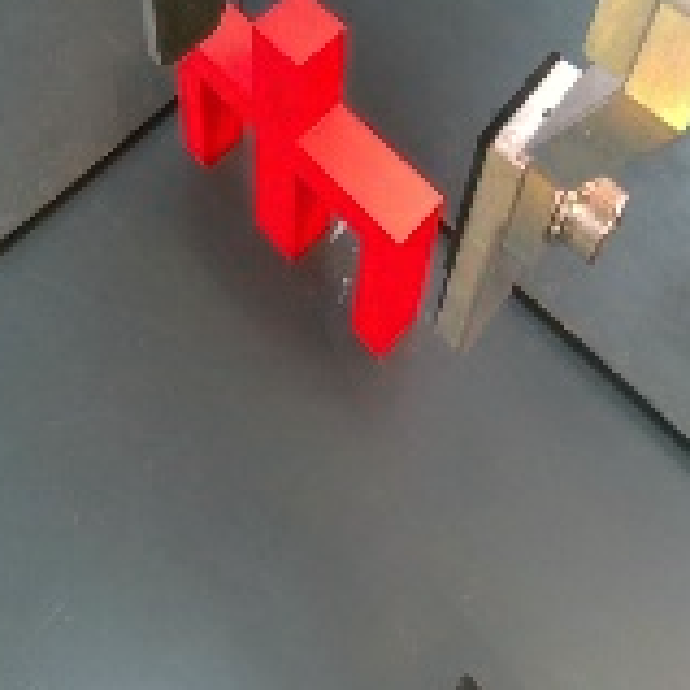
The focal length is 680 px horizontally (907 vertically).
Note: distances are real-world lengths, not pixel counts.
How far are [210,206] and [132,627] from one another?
0.584ft

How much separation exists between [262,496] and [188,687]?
68 mm

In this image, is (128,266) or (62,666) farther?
(128,266)

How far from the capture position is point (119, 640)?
277 mm

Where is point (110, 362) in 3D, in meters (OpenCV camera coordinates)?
(-0.117, 0.007, 0.331)

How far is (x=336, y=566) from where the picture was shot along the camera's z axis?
11.88 inches

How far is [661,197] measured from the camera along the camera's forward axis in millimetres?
335

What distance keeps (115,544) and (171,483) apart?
3.2cm

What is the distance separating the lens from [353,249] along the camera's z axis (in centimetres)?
37.6

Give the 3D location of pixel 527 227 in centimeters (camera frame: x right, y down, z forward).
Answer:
(2.9, -1.4, 11.3)

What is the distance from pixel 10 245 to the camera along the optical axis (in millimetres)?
354

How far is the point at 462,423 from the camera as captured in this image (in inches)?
13.28

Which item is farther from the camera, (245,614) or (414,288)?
(414,288)

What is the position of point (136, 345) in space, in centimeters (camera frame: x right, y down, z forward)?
(-10.6, 0.0, 33.6)

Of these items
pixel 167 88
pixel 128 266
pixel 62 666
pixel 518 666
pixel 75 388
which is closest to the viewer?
pixel 62 666

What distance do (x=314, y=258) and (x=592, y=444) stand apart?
0.154 meters

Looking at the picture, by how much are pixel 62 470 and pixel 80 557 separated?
0.033 metres

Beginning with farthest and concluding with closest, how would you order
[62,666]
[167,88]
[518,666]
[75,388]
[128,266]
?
[167,88], [128,266], [75,388], [518,666], [62,666]

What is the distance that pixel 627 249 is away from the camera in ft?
1.122

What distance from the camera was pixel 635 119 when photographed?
9.8cm

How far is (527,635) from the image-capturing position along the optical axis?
0.298 meters

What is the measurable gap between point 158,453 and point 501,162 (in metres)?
0.241

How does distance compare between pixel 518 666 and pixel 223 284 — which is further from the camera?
pixel 223 284
